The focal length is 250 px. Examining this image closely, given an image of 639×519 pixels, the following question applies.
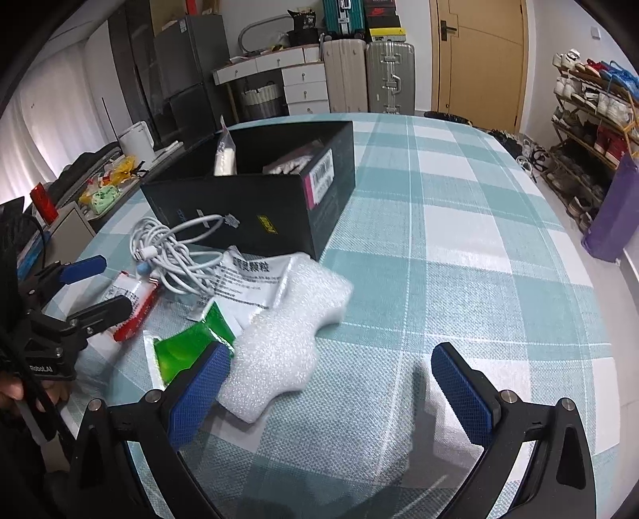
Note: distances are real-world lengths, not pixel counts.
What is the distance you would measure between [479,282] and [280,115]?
2.205 m

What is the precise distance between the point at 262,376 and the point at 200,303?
8.2 cm

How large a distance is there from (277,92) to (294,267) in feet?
7.073

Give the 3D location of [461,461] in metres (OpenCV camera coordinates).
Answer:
(0.067, 0.095, 0.086)

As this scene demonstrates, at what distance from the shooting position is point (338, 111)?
1.590 metres

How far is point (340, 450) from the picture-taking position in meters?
0.100

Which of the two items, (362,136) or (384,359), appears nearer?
(384,359)

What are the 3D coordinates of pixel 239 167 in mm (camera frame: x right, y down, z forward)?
(-113, -133, 264)

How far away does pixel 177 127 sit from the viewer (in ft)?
5.916

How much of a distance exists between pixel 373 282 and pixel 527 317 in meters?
0.119

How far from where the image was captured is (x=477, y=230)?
191 mm

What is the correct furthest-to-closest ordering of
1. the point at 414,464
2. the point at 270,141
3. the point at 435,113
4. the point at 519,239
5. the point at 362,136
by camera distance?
the point at 435,113, the point at 362,136, the point at 270,141, the point at 519,239, the point at 414,464

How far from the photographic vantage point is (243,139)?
23.4 cm

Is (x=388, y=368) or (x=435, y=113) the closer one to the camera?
(x=388, y=368)

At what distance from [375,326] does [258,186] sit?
110 millimetres

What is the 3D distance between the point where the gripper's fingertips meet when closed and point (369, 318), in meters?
0.031

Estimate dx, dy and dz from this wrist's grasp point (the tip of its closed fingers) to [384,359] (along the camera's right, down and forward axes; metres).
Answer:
(0.029, 0.010, 0.001)

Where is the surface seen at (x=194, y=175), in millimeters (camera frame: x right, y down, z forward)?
(-155, -115, 229)

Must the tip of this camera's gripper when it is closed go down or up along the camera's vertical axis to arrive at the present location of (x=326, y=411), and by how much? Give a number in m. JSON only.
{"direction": "down", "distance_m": 0.034}

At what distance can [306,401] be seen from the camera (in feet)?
0.389

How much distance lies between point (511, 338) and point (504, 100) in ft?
8.457

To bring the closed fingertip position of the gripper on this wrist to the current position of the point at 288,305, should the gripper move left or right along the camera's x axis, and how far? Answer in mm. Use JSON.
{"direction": "left", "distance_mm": 26}

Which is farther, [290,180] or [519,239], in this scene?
[519,239]

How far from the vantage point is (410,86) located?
50.48 inches

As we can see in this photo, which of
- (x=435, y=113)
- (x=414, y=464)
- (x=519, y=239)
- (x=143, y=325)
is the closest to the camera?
(x=414, y=464)

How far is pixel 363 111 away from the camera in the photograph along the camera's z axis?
155.0cm

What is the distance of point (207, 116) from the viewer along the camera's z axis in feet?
5.569
